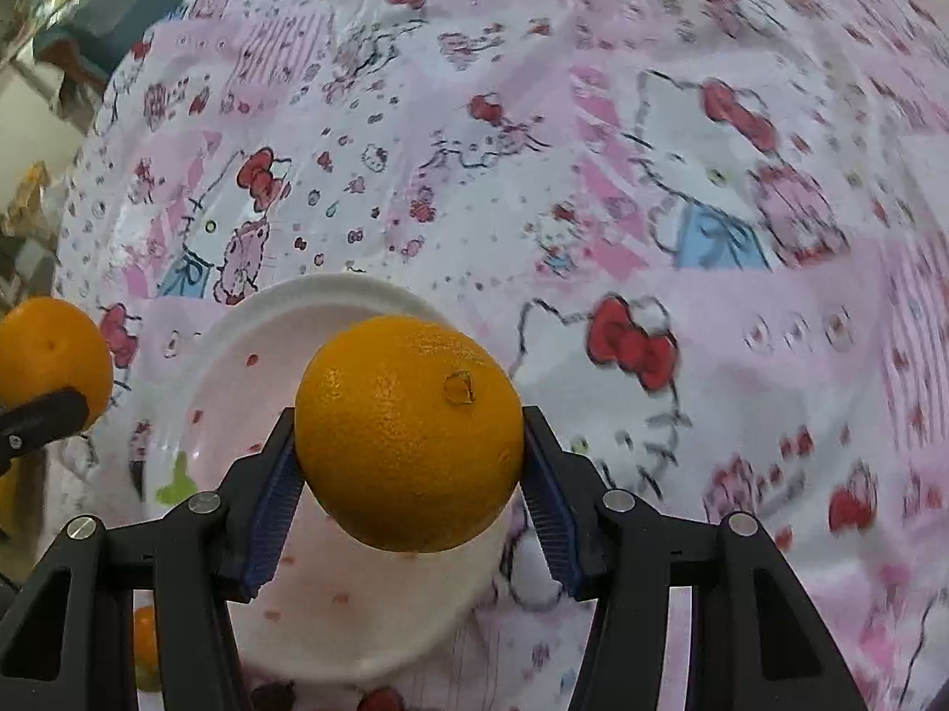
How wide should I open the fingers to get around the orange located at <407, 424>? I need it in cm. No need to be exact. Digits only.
5

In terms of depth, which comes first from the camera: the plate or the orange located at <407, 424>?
orange

